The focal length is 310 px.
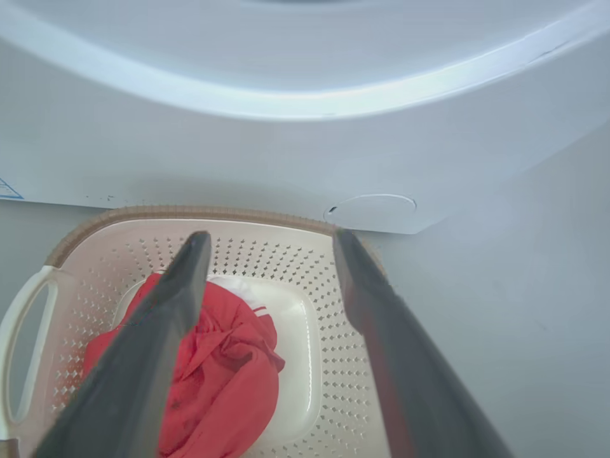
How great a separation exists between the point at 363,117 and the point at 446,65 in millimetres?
67

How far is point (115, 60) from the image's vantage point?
0.204 meters

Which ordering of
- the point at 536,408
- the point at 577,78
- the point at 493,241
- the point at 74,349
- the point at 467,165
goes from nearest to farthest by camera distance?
the point at 577,78 < the point at 74,349 < the point at 467,165 < the point at 536,408 < the point at 493,241

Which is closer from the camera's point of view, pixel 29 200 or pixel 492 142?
pixel 492 142

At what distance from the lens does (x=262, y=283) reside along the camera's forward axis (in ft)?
1.376

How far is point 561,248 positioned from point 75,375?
78.0 cm

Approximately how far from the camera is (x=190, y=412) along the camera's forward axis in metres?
0.245

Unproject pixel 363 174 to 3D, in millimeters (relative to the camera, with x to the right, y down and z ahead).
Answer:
(59, -56, 326)

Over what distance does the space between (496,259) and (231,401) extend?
1.663ft

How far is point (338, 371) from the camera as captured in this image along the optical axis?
0.365 meters

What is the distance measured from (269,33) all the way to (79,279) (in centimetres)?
26.1

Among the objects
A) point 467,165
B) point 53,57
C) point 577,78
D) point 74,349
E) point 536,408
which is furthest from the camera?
point 536,408

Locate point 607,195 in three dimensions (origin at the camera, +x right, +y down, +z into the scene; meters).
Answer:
(0.675, -0.075, 0.724)

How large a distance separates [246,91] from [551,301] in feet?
1.998

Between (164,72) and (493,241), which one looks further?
(493,241)

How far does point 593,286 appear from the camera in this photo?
1.965ft

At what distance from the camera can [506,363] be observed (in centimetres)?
48.7

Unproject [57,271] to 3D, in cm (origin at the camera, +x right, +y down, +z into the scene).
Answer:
(-20.2, 3.5, 23.7)

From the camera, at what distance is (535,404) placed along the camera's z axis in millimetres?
472

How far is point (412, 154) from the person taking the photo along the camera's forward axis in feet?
0.971

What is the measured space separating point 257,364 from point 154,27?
272mm

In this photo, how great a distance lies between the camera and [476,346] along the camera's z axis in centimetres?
48.6

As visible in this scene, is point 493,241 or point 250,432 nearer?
point 250,432
